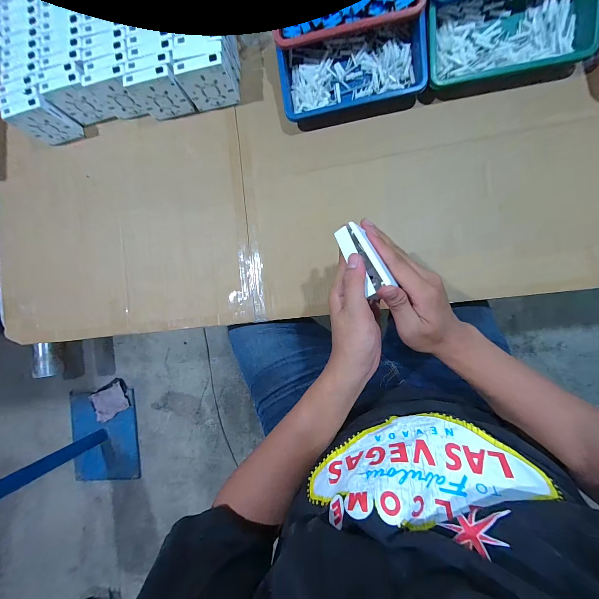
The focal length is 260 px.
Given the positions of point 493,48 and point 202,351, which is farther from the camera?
point 202,351

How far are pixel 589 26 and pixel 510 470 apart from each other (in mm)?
627

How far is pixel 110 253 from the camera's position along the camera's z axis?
0.55 m

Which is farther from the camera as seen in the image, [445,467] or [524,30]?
[524,30]

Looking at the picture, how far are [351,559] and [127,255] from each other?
60.0 centimetres

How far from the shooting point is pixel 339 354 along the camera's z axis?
28.9 centimetres

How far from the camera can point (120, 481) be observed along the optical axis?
130.8 cm

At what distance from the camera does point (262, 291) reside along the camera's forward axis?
0.50 metres

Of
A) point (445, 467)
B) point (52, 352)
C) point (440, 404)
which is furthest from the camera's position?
point (52, 352)

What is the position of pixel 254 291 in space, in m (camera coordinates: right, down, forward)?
(-0.085, -0.015, 0.500)

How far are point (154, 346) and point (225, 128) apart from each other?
110.9cm

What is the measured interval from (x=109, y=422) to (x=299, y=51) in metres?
1.63

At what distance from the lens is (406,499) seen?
0.23 m

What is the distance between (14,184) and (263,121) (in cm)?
59.1

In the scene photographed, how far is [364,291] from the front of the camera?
276 mm

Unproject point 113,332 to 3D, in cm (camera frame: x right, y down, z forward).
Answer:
(-38.7, 7.0, 54.7)

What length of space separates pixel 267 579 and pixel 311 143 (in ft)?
2.02

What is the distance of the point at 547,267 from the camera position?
43.1 centimetres

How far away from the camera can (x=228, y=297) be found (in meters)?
0.51

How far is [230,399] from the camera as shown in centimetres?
126.1

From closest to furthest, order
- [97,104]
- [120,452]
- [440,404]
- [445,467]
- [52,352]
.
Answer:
[445,467] → [440,404] → [97,104] → [52,352] → [120,452]

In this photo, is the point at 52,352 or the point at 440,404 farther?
the point at 52,352

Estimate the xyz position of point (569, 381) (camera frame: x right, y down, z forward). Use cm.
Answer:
(108.9, 32.8, 105.8)
